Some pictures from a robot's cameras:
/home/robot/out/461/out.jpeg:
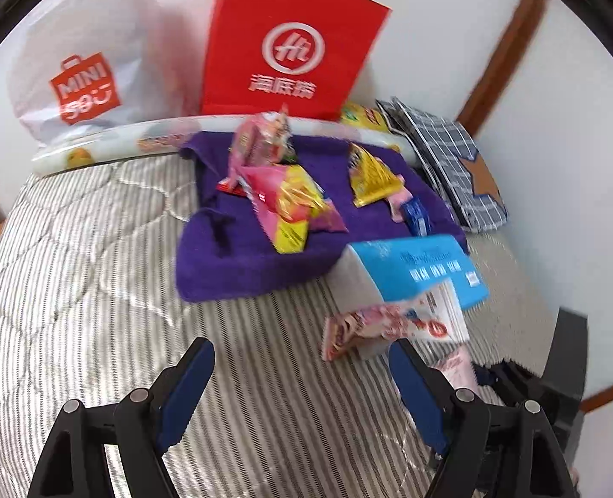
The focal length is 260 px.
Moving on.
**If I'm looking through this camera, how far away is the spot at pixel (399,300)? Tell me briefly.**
That's 18.4 centimeters.

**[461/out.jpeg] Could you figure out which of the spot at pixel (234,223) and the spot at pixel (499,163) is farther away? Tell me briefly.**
It's the spot at pixel (499,163).

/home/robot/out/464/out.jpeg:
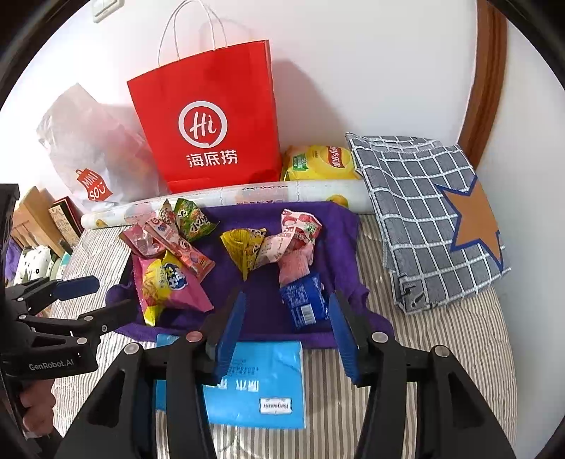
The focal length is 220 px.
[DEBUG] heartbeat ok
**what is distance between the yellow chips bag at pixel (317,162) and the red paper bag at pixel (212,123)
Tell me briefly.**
About 20.2 centimeters, straight-line.

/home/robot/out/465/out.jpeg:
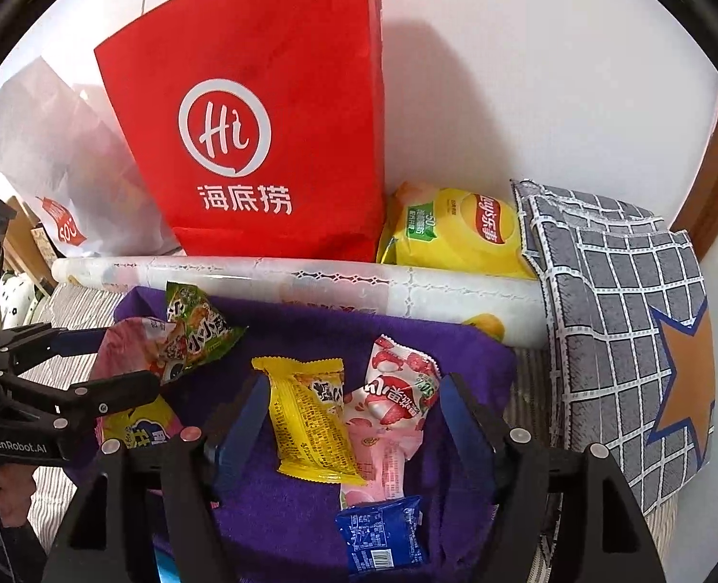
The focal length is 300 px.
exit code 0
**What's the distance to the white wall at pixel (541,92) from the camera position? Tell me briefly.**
Estimated at 20.0 centimeters.

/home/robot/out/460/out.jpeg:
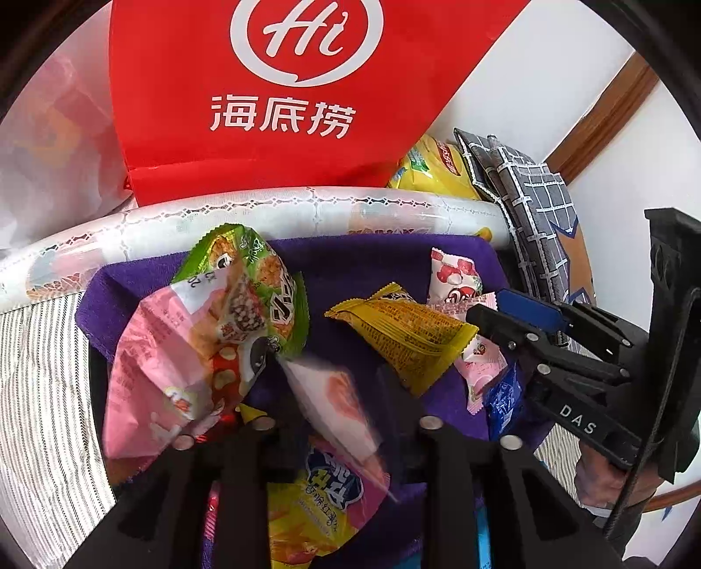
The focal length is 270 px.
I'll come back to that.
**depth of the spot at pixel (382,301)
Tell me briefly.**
The camera is 16.8 centimeters from the spot at pixel (382,301).

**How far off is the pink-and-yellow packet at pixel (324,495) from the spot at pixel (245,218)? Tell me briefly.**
Roughly 14.9 centimeters in a straight line.

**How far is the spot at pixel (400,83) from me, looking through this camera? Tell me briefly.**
The camera is 12.9 centimeters from the spot at pixel (400,83).

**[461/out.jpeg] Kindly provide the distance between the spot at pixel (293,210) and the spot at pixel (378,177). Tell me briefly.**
approx 15.1 centimeters

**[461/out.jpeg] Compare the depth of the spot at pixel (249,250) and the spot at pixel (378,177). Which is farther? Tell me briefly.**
That would be the spot at pixel (378,177).

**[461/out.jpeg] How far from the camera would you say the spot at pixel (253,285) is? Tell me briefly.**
20.6 centimeters or so.

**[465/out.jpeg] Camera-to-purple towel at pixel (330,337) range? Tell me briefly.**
Around 22.7 centimeters.

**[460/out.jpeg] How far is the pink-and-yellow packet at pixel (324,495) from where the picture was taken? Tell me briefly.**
8.9 centimeters, roughly.

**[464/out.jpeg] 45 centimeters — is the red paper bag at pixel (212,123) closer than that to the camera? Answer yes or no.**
yes

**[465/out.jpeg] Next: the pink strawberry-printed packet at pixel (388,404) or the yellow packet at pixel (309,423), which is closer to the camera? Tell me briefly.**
The yellow packet is closer.

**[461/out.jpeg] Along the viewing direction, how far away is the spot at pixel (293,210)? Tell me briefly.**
About 22.6 centimeters from the camera.

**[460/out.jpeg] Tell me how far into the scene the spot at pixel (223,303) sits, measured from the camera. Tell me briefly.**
The depth is 8.2 centimeters.

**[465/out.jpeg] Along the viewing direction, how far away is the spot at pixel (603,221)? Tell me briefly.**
The spot at pixel (603,221) sits about 22.0 centimeters away.

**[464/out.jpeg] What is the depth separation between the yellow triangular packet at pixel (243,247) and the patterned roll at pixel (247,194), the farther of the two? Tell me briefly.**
6.6 centimeters behind.

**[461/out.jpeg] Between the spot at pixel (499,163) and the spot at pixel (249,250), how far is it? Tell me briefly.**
The distance is about 71.7 centimeters.

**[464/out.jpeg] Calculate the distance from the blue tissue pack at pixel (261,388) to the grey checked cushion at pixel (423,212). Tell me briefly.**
Around 32.6 centimeters, point to point.

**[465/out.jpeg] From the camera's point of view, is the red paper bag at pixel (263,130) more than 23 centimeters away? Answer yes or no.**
no

